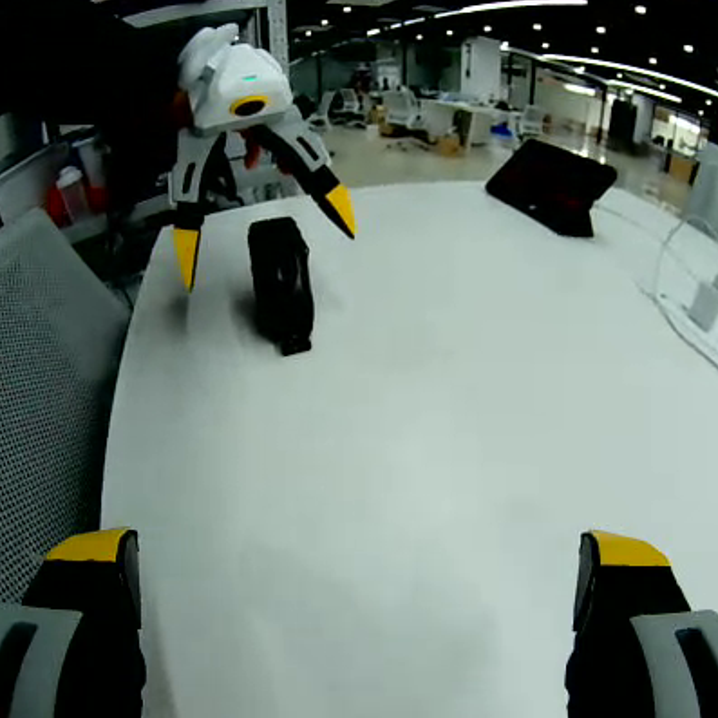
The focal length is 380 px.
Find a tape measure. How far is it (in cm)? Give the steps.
Position in the image: (279, 283)
Edges: (275, 219), (289, 353)
Size in pixels = √((289 - 275)² + (353 - 219)²) = 135 px
Actual size ≈ 11.0 cm
Distance = focal length × actual size / size in pixels = 380 × 11.0 / 135 = 31.0 cm
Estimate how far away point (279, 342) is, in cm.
30.3
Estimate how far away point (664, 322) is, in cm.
32.5
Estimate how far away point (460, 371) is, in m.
0.276
